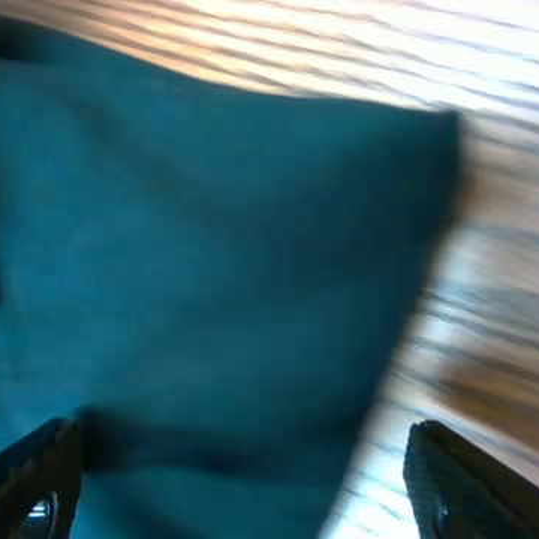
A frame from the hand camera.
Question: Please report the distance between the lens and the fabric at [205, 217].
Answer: approx. 12.4 cm

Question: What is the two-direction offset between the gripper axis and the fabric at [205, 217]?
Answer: left 1.0 cm, then up 3.1 cm

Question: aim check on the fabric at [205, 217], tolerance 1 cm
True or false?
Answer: false

